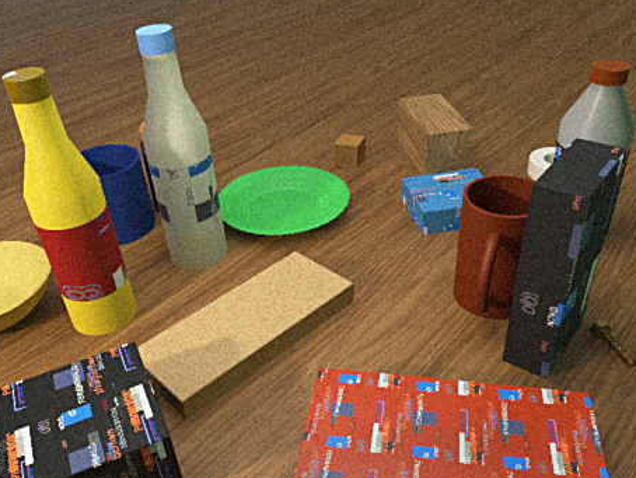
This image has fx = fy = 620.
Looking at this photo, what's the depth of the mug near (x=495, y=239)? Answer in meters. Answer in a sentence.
The mug near (x=495, y=239) sits about 0.485 meters away.
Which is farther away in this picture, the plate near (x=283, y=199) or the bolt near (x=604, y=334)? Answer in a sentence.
The more distant is the plate.
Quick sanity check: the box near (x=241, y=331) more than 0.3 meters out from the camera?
Yes.
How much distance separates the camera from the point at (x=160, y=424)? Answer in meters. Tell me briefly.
0.384 meters.
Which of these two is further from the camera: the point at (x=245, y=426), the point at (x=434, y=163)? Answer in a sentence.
It's the point at (x=434, y=163).
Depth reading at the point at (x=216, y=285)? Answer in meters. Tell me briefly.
Roughly 0.604 meters from the viewpoint.
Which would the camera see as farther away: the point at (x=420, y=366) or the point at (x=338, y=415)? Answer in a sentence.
That's the point at (x=420, y=366).
